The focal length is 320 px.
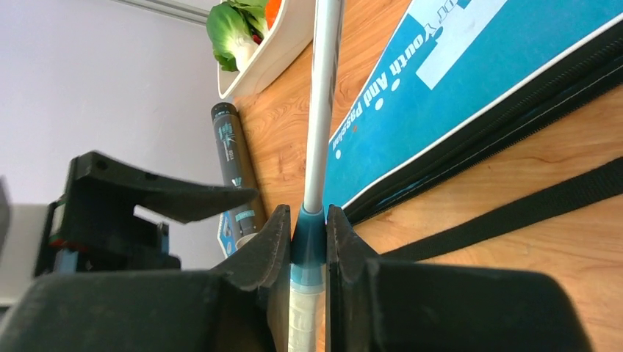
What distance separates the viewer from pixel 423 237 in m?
0.29

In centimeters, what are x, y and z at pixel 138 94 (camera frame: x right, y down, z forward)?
(-43.5, -20.5, 80.1)

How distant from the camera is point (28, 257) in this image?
6.97 inches

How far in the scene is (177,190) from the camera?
9.01 inches

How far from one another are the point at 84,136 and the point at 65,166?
7.9 centimetres

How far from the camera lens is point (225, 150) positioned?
695 mm

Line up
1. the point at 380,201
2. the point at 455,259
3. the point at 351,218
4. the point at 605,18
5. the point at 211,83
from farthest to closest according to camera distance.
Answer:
the point at 211,83
the point at 351,218
the point at 380,201
the point at 455,259
the point at 605,18

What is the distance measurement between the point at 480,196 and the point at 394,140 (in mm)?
80

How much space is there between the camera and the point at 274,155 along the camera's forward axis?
0.60m

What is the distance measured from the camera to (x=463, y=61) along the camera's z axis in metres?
0.23

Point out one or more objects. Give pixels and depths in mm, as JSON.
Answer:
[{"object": "light-blue racket", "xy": [322, 110], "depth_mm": 102}]

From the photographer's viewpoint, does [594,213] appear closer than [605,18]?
No

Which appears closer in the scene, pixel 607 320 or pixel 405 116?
pixel 607 320

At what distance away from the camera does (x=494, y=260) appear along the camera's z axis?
23.2 centimetres

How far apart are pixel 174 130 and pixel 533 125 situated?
0.82 metres

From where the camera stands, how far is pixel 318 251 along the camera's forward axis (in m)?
0.12

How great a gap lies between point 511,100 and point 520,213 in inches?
3.18

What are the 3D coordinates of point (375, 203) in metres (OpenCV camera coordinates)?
(0.065, 0.028, 0.305)
